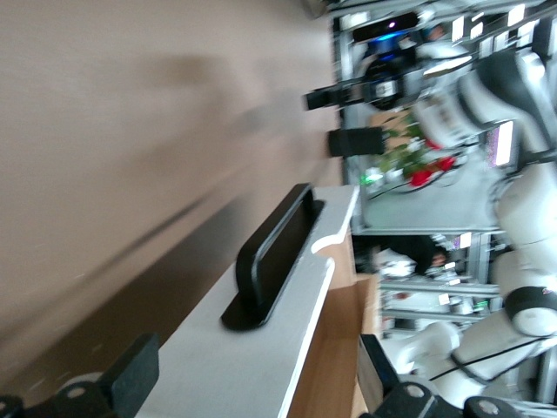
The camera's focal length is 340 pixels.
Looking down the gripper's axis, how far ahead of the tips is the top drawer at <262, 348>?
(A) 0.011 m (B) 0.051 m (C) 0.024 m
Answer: (C) 0.024 m
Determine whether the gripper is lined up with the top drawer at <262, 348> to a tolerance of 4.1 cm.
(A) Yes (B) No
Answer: (A) Yes
